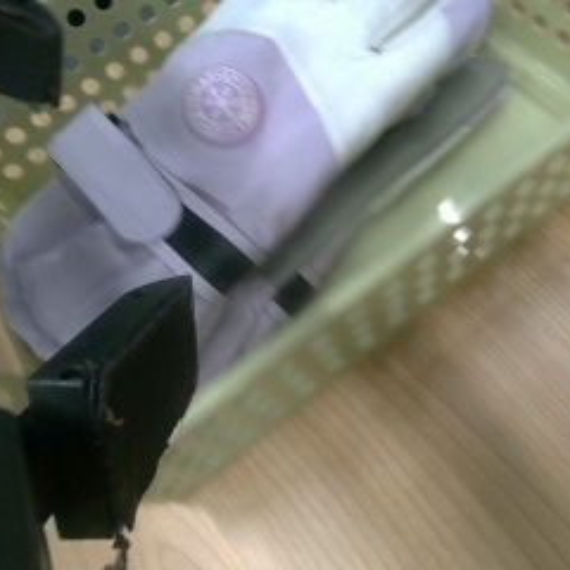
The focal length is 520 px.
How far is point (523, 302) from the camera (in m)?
0.22
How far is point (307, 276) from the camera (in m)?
0.22
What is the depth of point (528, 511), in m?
0.19
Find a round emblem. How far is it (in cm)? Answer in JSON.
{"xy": [222, 91], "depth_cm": 18.9}
